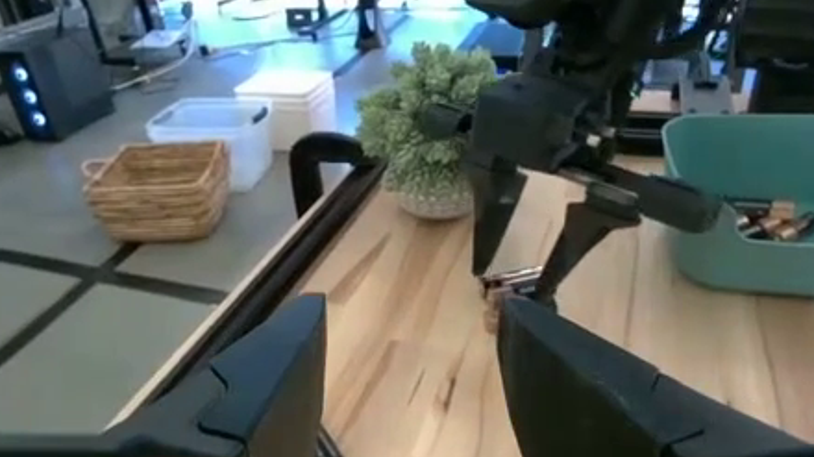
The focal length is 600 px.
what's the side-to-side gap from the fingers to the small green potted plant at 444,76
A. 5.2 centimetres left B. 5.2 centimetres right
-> B.
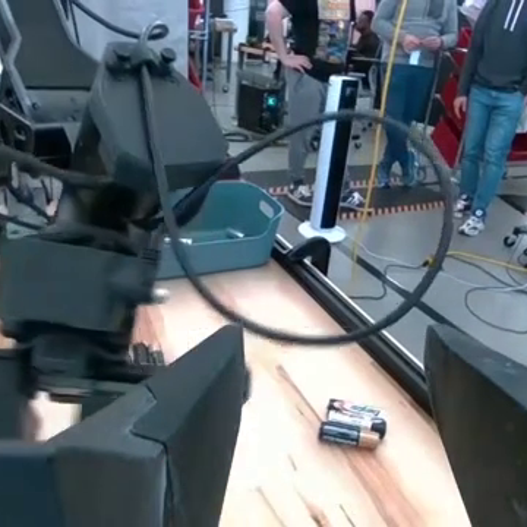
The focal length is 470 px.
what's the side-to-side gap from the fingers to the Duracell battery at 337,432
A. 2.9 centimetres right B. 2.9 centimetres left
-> A.
